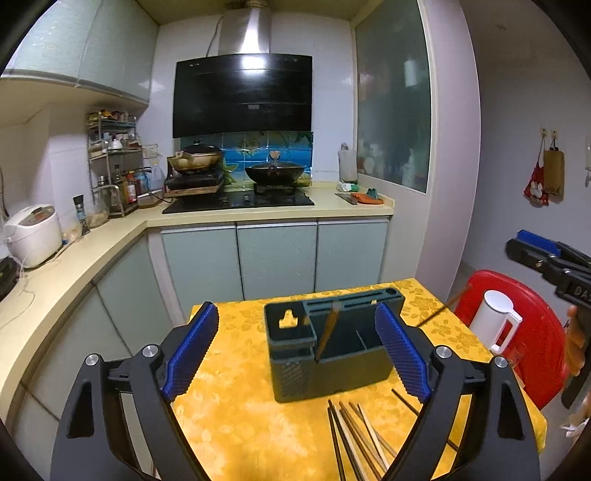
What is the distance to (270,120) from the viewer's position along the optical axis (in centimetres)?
119.1

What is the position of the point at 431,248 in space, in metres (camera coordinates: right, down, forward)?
(0.592, 0.010, 0.864)

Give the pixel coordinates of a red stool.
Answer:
(517, 340)

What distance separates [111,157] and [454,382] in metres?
1.45

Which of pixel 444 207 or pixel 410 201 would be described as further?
pixel 410 201

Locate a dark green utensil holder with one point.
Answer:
(329,348)

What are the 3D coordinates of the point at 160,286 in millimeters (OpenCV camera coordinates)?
(-699, 209, 1024)

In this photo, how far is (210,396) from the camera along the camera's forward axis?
1.018ft

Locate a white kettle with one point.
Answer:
(495,315)

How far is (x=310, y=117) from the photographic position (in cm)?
122.2

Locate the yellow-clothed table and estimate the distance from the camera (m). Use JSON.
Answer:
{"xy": [236, 414], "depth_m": 0.283}

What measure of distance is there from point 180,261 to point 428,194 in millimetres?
1135

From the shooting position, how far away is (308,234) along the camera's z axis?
104.3cm

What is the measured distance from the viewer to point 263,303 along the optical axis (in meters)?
0.56

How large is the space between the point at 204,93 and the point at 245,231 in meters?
0.89

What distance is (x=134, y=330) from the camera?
701 millimetres

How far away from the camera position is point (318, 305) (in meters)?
0.31

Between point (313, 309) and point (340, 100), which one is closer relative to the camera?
point (313, 309)

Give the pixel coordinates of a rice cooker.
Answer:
[33,233]

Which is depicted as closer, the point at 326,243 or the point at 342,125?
the point at 326,243

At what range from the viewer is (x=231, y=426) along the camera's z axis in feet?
0.86

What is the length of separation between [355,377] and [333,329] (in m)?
0.10
